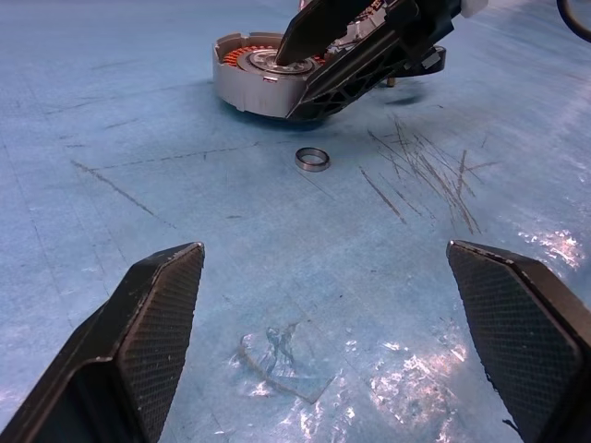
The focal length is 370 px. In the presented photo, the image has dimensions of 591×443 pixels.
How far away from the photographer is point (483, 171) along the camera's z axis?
0.237 metres

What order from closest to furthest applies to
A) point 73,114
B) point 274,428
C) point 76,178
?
point 274,428 → point 76,178 → point 73,114

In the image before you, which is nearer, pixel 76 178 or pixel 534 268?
pixel 534 268

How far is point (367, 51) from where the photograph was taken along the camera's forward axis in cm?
20.0

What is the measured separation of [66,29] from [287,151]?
10.67 inches

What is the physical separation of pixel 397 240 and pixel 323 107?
0.095 meters

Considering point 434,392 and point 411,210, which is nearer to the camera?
point 434,392

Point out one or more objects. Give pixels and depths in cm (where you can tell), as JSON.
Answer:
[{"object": "ring", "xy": [313, 160]}, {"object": "housing", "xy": [250, 77], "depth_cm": 21.8}]

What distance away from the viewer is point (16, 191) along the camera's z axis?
16.9 centimetres

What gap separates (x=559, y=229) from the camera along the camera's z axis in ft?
0.667

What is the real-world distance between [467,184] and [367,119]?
0.285 ft

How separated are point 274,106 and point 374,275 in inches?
4.93

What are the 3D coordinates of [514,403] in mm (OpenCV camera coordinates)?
(47, 38, 76)

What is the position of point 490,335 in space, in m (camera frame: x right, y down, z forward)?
(0.047, 0.026, 0.085)

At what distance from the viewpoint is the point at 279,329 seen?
135mm

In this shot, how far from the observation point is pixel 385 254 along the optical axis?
170 mm

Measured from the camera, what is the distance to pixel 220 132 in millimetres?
228

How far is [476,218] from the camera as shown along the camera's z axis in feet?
0.657
